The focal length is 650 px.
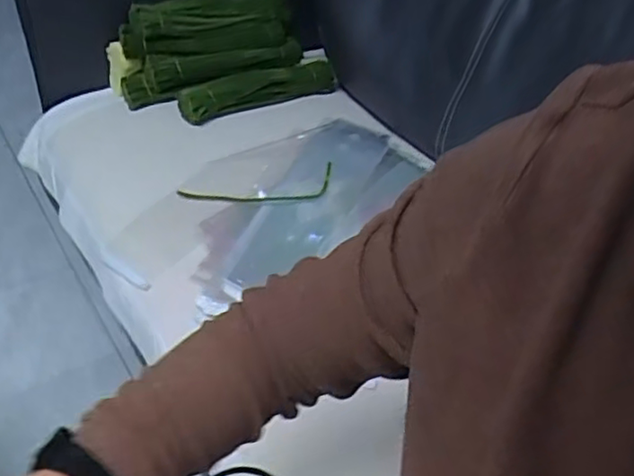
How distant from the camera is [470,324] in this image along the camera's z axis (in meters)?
0.299

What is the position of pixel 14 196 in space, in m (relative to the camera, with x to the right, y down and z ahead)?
(-0.707, -0.098, 1.521)

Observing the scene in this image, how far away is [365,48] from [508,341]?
1.038 metres

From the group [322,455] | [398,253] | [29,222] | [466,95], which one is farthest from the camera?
[29,222]

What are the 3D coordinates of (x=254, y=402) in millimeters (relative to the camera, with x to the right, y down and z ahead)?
(-40, 105, 416)

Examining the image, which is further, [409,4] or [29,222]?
[29,222]

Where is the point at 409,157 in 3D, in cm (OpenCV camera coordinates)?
(16.3, -14.3, 115.4)

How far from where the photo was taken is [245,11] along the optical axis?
1.325 m

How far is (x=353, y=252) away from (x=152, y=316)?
1.893ft

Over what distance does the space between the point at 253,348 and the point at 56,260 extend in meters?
1.170

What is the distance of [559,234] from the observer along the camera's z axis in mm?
264

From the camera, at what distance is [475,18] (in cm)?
102.7

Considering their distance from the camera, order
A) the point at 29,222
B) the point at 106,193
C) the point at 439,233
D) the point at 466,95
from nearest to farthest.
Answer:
the point at 439,233, the point at 466,95, the point at 106,193, the point at 29,222

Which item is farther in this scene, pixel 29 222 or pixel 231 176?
pixel 29 222

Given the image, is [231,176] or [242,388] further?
[231,176]

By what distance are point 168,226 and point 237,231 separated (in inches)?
4.74

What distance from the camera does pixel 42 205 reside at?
1474 mm

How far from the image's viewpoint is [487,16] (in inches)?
39.93

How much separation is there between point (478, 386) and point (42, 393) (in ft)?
3.629

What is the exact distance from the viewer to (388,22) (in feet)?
3.740

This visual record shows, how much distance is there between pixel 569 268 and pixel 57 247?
4.562ft

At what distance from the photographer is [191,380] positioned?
403mm

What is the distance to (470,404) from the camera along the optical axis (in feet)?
0.981
